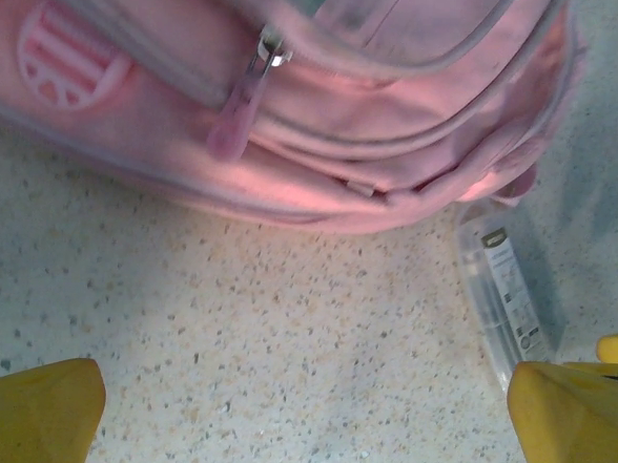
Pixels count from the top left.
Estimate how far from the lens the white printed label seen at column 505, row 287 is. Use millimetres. about 252 millimetres
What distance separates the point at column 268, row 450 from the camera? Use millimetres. about 192 millimetres
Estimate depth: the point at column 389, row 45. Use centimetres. about 13.2 centimetres
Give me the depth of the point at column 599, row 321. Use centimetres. about 31.9 centimetres
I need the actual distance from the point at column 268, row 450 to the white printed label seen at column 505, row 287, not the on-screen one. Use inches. about 6.6 inches
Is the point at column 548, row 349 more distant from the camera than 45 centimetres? no
